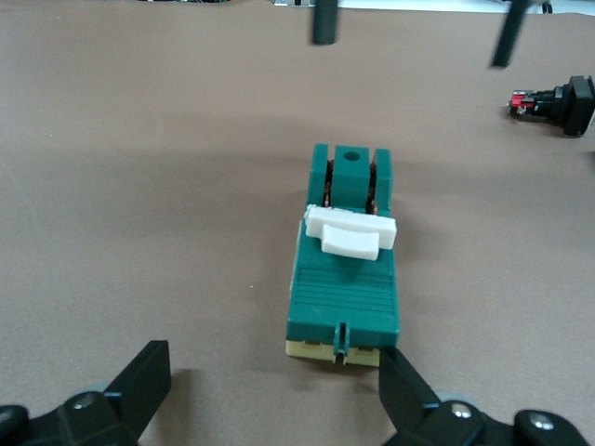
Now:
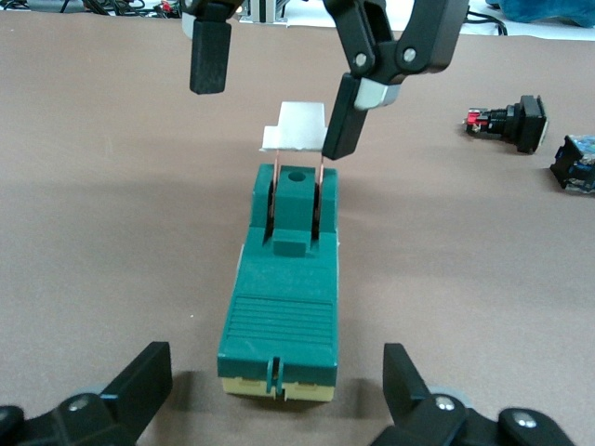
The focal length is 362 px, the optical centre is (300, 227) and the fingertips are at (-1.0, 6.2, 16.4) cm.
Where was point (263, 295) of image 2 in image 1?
[326, 266]
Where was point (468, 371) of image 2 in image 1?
[518, 344]
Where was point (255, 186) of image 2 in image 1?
[312, 164]
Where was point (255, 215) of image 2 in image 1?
[312, 192]
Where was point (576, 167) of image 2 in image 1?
out of view
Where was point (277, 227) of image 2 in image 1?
[333, 204]
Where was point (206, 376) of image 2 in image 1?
[269, 341]
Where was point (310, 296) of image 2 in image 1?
[370, 269]
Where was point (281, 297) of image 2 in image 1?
[343, 269]
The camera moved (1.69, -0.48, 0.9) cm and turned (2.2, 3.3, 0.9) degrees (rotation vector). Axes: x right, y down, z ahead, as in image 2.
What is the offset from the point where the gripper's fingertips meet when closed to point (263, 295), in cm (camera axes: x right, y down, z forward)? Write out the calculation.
In image 1: (326, 266)
Lens distortion: small
With the camera's turn undone = (326, 266) rotated by (-2.2, -3.3, -0.9) degrees = (306, 280)
Disparity in x = 306 - 263 = 43 px
Pixels from centre = 306 - 300 = 6 px
Depth = (focal length * move right - pixels from centre * move ahead) / disparity = (362 * 1.69 - 6 * 0.9) / 43 = (611.78 - 5.4) / 43 = 606.38 / 43 = 14.1 cm
Right of the camera = (x - centre x) * depth / focal length = (263 - 300) * 14.1 / 362 = -1.4 cm
Down from the camera = (y - centre y) * depth / focal length = (295 - 227) * 14.1 / 362 = 2.6 cm
Offset = (right, down, depth) - fingertips = (-1.4, 2.6, 14.1) - (-1.0, 6.2, 16.4) = (-0.4, -3.6, -2.3) cm
Would closing now pinch that exact spot? no
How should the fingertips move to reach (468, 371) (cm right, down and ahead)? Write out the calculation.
In image 1: (518, 344)
Lens distortion: small
With the camera's turn undone = (518, 344) rotated by (-2.2, -3.3, -0.9) degrees = (495, 352)
Disparity in x = 495 - 468 = 27 px
Pixels from centre = 495 - 300 = 195 px
Depth = (focal length * move right - pixels from centre * move ahead) / disparity = (362 * 1.69 - 195 * 0.9) / 27 = (611.78 - 175.5) / 27 = 436.28 / 27 = 16.2 cm
Right of the camera = (x - centre x) * depth / focal length = (468 - 300) * 16.2 / 362 = 7.5 cm
Down from the camera = (y - centre y) * depth / focal length = (371 - 227) * 16.2 / 362 = 6.4 cm
Offset = (right, down, depth) - fingertips = (7.5, 6.4, 16.2) - (-1.0, 6.2, 16.4) = (8.5, 0.2, -0.2) cm
Would closing now pinch that exact spot? no
